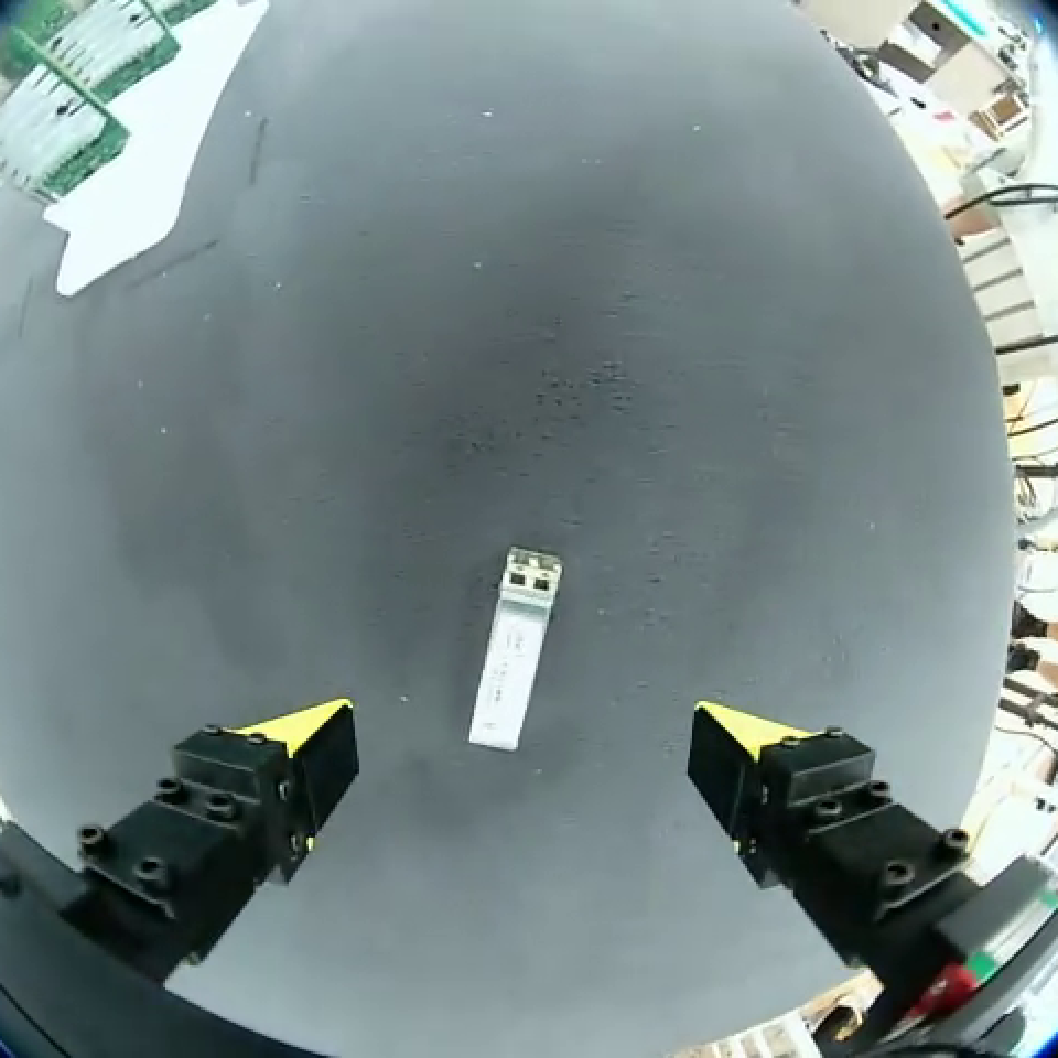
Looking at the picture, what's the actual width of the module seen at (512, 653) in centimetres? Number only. 1.4
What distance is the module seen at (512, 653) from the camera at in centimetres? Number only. 11.6
